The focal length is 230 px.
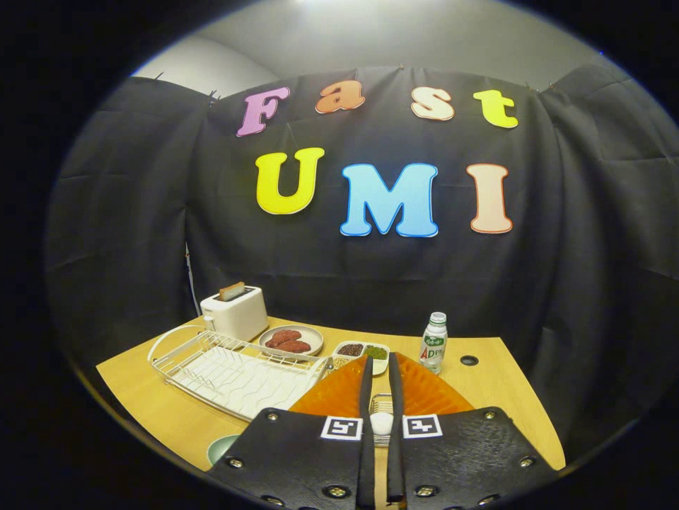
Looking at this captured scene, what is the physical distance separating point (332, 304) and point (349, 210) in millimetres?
403

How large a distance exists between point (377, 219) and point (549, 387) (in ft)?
3.40

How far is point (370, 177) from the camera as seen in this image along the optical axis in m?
0.78

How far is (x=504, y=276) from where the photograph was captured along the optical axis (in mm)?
675

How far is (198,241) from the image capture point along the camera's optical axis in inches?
38.64

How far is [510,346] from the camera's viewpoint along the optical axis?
2.253ft

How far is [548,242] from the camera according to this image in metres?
0.59

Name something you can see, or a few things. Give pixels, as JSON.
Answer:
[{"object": "divided dish", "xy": [362, 352]}, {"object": "wire basket", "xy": [381, 405]}, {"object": "orange plate", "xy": [342, 393]}, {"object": "worktop", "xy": [158, 407]}]

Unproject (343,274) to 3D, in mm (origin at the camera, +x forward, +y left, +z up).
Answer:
(845, -13, -81)

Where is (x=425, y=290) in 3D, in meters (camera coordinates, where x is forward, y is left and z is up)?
(0.771, -0.302, -0.146)

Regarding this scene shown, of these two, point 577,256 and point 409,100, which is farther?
point 409,100

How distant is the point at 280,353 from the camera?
50.5 cm

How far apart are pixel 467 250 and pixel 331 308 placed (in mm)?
561

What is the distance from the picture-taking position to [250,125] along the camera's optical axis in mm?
883

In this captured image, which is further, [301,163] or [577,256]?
[301,163]

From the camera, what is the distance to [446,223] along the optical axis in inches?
28.74

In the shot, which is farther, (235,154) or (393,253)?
(235,154)

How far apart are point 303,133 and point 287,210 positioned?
1.249 ft
